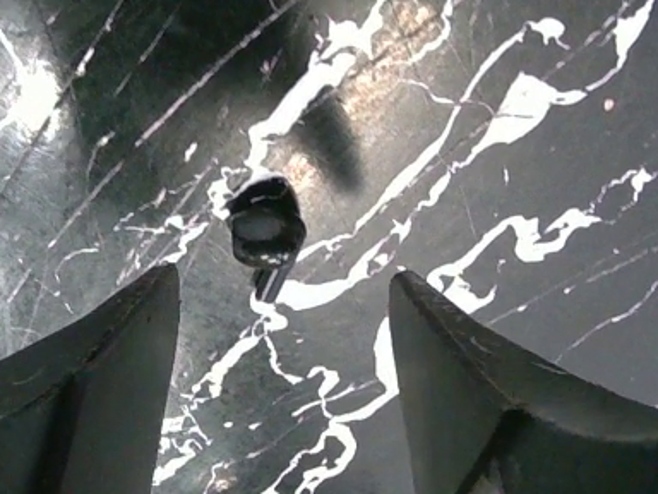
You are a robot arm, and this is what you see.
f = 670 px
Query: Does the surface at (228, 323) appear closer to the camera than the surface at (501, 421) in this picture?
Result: No
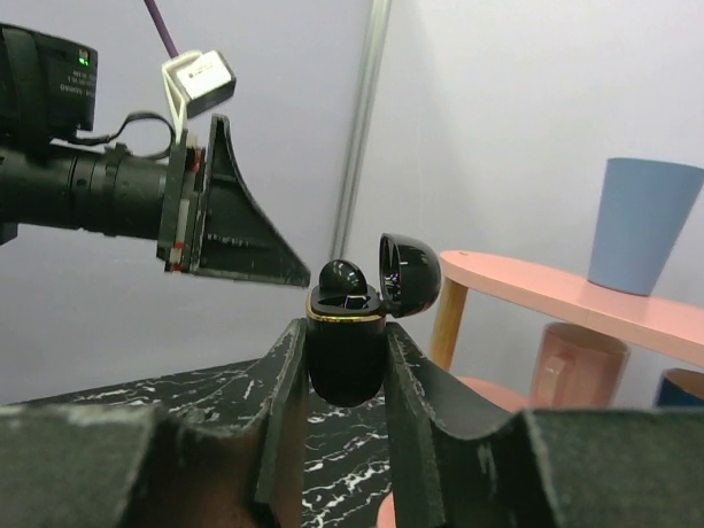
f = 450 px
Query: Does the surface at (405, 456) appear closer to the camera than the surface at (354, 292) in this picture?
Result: Yes
